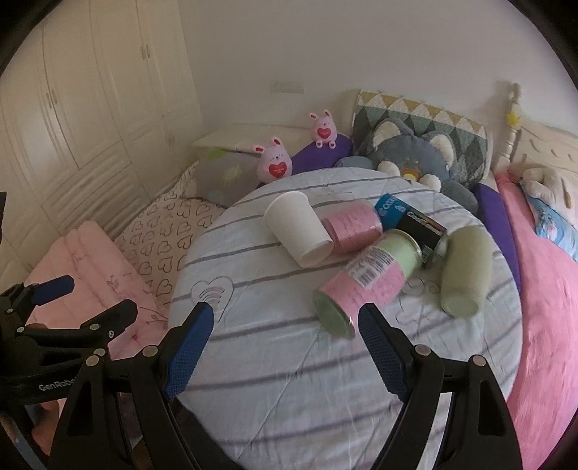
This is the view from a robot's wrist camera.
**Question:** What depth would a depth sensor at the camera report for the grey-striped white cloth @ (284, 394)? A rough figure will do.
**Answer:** about 19 centimetres

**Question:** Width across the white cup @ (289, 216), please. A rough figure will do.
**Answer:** about 6 centimetres

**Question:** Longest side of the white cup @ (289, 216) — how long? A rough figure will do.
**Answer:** about 10 centimetres

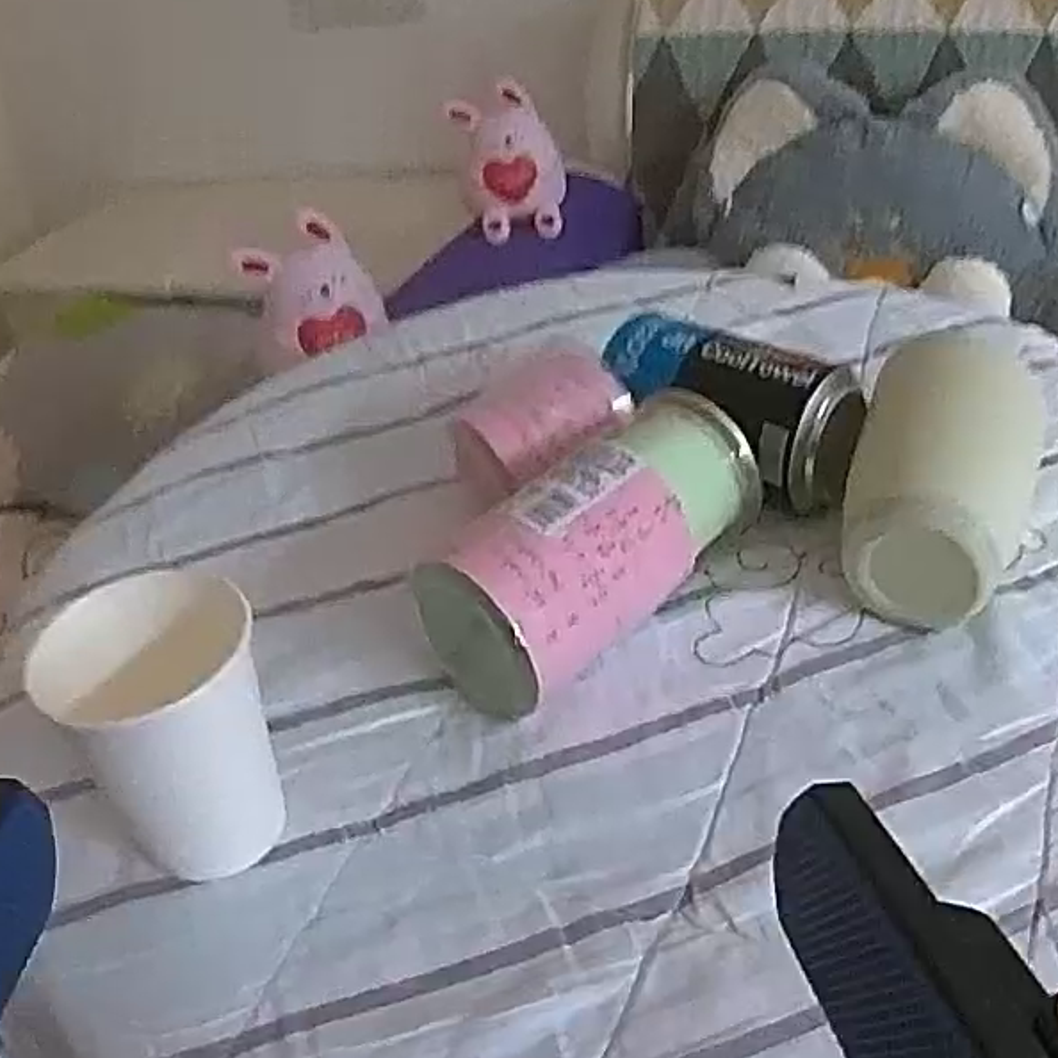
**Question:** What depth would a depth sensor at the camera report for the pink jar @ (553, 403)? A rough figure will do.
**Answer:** about 46 centimetres

